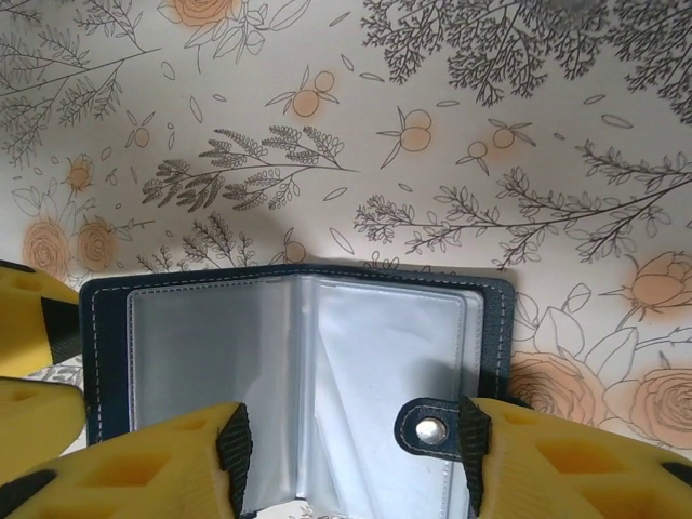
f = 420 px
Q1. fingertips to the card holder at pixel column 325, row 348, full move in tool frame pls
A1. 1.0 cm left, then 3.1 cm down, then 6.7 cm forward

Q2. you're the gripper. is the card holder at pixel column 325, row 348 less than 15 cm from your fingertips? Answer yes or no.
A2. yes

